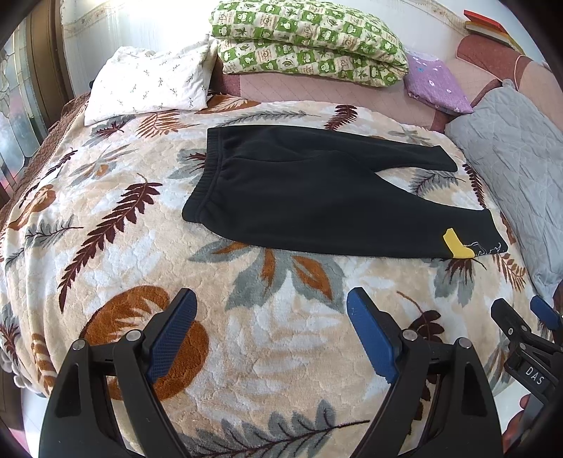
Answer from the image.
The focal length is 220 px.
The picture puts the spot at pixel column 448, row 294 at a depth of 19 cm.
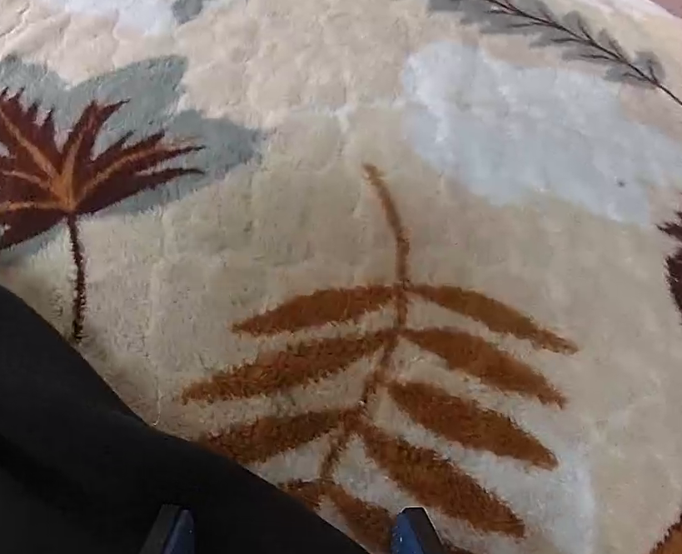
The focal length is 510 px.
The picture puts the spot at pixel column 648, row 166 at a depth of 17 cm.
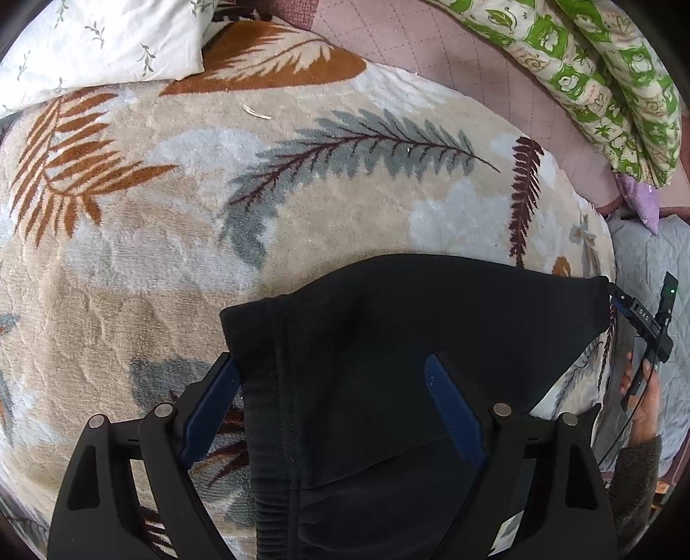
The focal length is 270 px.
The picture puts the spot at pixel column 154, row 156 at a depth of 12 cm.
